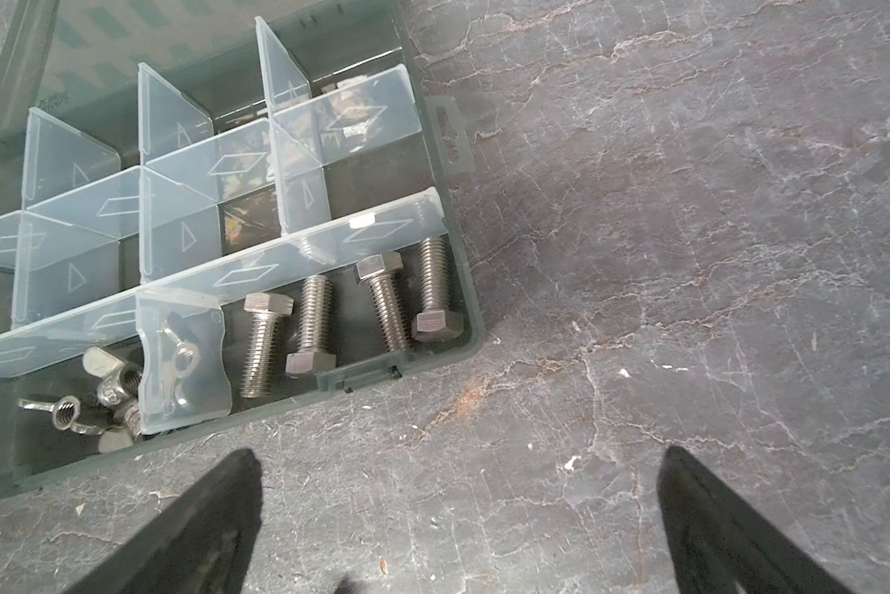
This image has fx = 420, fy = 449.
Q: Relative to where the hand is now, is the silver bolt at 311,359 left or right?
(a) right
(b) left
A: b
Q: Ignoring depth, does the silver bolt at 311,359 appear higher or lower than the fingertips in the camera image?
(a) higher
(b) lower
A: a
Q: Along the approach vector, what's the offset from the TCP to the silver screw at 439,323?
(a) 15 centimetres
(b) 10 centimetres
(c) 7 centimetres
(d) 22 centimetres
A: b
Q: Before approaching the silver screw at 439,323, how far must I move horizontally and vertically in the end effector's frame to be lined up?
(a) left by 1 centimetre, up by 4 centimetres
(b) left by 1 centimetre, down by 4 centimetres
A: b
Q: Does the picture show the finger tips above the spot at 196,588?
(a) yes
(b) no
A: a
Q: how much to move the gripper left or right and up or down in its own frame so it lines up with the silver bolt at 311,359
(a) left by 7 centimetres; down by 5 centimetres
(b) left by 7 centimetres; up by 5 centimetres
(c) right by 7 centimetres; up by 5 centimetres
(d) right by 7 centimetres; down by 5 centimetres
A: a
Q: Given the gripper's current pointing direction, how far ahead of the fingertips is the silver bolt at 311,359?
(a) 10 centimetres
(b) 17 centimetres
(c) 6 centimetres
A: a
